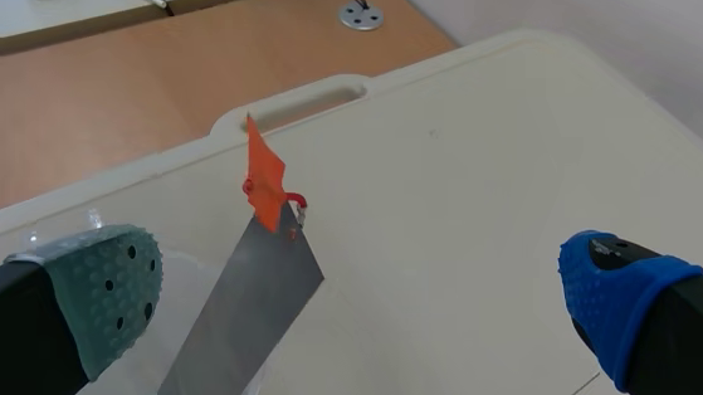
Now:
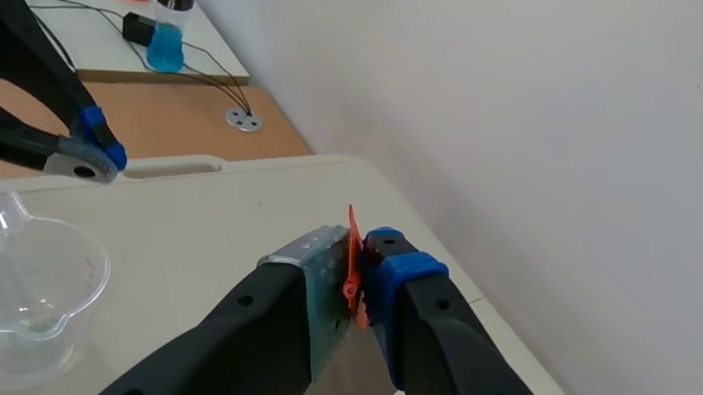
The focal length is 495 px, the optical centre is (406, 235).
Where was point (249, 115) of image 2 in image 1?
[366, 8]
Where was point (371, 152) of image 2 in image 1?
[534, 20]
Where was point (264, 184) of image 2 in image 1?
[428, 100]
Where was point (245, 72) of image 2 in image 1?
out of view
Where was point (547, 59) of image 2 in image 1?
out of view
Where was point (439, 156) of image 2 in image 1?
[648, 2]
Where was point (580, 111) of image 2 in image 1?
out of view
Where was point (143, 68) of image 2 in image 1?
out of view
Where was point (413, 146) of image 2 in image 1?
out of view
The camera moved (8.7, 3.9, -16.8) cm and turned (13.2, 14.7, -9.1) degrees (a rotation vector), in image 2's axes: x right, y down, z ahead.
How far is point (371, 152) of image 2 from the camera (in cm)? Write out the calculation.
In image 1: (534, 20)
Lens distortion: small
With the camera's turn undone = (534, 20) rotated by (-13.2, -14.7, 9.1) degrees = (421, 161)
Parallax in x = 421 - 371 = 50 px
Pixels from centre = 421 - 406 = 15 px
Depth = (focal length · move right - pixels from centre · move ahead) / parallax = (495 · 8.7 - 15 · (-16.8)) / 50 = (4306.5 - (-252)) / 50 = 4558.5 / 50 = 91.2 cm
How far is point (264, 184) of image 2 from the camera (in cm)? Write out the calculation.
In image 1: (428, 100)
Lens distortion: small
With the camera's turn undone = (428, 100) rotated by (-13.2, -14.7, 9.1) degrees = (313, 211)
Parallax in x = 313 - 264 = 49 px
Pixels from centre = 313 - 406 = -93 px
Depth = (focal length · move right - pixels from centre · move ahead) / parallax = (495 · 8.7 - (-93) · (-16.8)) / 49 = (4306.5 - 1562.4) / 49 = 2744.1 / 49 = 56.0 cm
